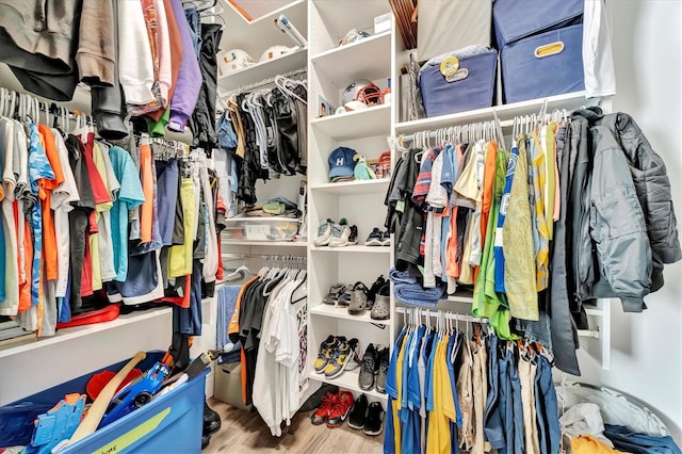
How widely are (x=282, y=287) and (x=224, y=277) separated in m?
0.63

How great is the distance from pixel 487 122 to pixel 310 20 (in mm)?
1191

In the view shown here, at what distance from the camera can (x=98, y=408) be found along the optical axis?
37.2 inches

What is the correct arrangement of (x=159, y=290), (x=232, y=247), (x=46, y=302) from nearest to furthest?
1. (x=46, y=302)
2. (x=159, y=290)
3. (x=232, y=247)

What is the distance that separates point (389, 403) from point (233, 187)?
1.56m

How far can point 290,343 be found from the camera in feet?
4.68

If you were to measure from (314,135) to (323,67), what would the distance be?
0.47 meters

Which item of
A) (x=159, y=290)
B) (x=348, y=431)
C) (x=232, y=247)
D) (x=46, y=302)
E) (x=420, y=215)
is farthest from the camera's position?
(x=232, y=247)

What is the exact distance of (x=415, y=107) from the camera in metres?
1.38

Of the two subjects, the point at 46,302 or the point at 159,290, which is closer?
the point at 46,302

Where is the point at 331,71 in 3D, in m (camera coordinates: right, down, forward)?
(-0.06, -1.03, 1.75)

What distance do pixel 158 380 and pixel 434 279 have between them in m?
1.24

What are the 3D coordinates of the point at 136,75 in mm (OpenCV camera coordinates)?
(-601, -447, 771)

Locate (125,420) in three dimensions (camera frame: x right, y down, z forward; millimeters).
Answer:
(-730, 655, 886)

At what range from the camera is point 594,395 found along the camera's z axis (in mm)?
1278

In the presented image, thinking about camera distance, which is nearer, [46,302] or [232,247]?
[46,302]

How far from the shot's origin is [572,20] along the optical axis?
3.48 feet

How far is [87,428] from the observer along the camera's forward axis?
0.86m

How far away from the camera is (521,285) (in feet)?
3.06

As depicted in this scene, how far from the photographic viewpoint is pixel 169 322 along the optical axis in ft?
5.14

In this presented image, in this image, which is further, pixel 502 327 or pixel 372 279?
pixel 372 279

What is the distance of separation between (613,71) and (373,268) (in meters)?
1.42

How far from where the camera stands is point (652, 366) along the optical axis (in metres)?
1.17
